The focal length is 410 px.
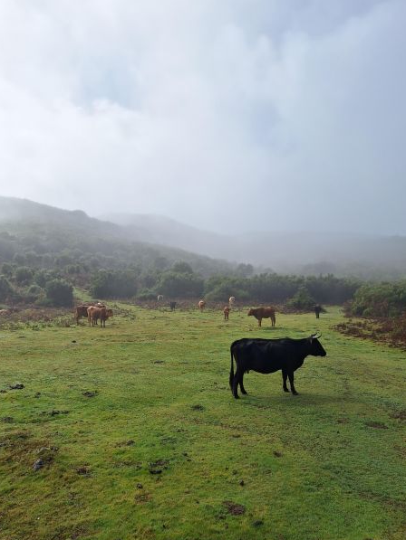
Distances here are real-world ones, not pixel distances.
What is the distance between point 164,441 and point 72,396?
4.09 metres

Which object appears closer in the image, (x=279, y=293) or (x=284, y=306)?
(x=284, y=306)

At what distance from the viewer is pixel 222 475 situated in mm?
7370

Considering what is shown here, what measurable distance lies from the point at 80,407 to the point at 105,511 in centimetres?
468

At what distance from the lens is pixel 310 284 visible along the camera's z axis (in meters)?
54.4

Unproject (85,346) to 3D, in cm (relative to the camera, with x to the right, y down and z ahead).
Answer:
(-548, 361, 1895)

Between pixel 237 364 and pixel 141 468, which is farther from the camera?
pixel 237 364

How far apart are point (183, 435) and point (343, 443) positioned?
137 inches

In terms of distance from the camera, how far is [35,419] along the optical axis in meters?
9.70

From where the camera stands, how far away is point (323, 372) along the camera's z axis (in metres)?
14.9

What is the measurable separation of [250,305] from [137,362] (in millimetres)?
33010

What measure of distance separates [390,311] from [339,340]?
12013mm

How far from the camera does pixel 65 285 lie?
4227 centimetres

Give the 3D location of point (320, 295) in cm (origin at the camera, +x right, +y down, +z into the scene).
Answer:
(1537, 337, 5349)

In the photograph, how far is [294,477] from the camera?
7.38 metres

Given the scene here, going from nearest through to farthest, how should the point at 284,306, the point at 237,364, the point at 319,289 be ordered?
the point at 237,364, the point at 284,306, the point at 319,289

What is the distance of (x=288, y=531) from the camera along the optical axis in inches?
235

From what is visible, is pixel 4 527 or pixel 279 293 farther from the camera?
pixel 279 293

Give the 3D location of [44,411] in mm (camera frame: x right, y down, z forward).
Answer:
(-4007, 3590, 10254)

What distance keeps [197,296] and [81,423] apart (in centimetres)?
4774

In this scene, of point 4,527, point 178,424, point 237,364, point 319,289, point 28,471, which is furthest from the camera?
point 319,289

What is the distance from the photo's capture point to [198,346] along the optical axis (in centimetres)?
1923

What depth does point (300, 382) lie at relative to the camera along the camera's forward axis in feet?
44.6
